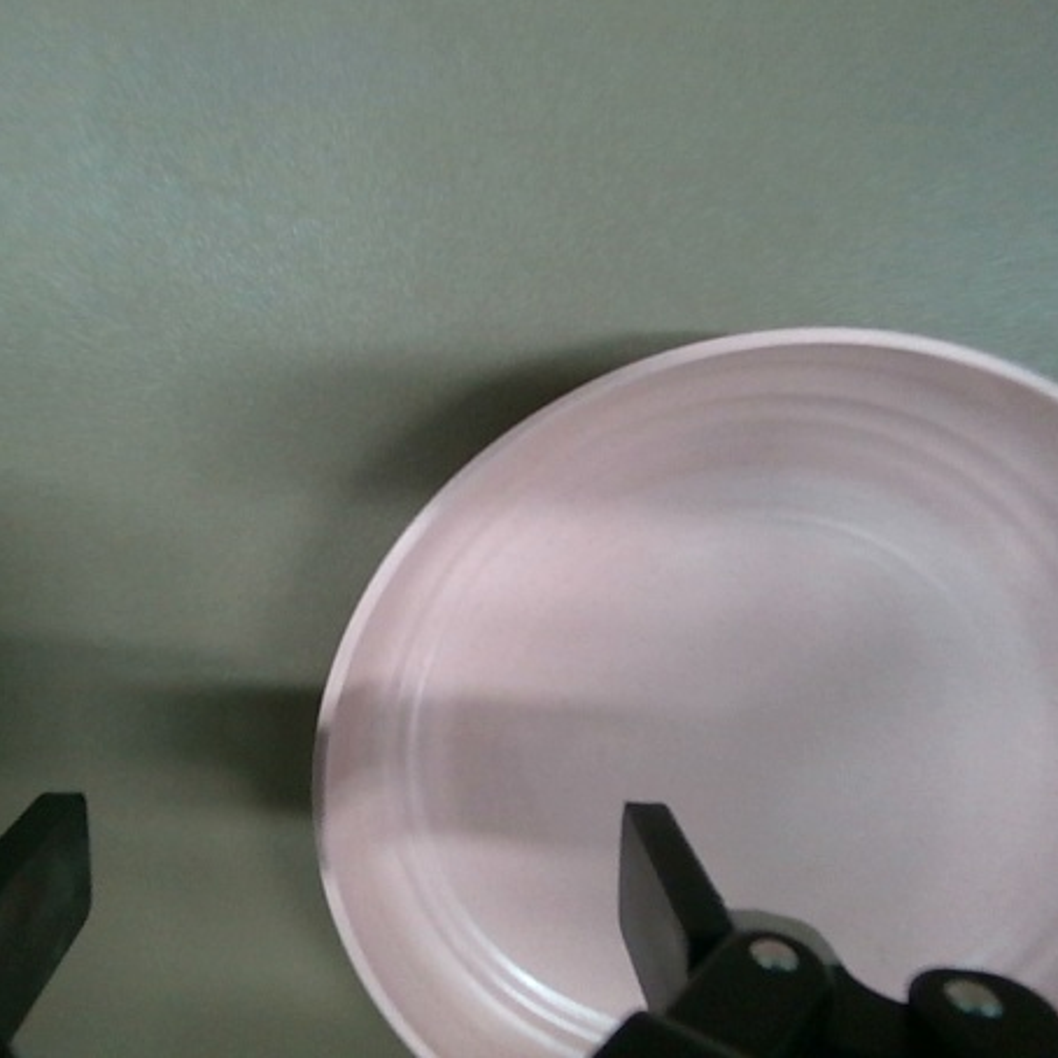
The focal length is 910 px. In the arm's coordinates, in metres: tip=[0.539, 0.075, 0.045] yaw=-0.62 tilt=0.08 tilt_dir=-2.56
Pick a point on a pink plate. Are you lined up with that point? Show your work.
Pink plate: pixel (779, 686)
Where the gripper would land: (373, 750)
Gap right in the picture ≈ 0.095 m
Gap up in the picture ≈ 0.012 m
Picture right, in the arm's axes = (cos(yaw), sin(yaw)) = (cos(-0.62), sin(-0.62)) = (0.814, -0.581)
Picture up, in the arm's axes = (-sin(yaw), cos(yaw)) = (0.581, 0.814)
Move = gap right · picture right + gap up · picture up = 0.095 · (0.814, -0.581) + 0.012 · (0.581, 0.814) = (0.084, -0.045) m
Target = tip + move = (0.539, 0.075) + (0.084, -0.045) = (0.623, 0.030) m
Distance to move = √(0.084² + (-0.045)²) = 0.095 m
Lined up (within 0.02 m)? 0.095 ≥ 0.02, so no
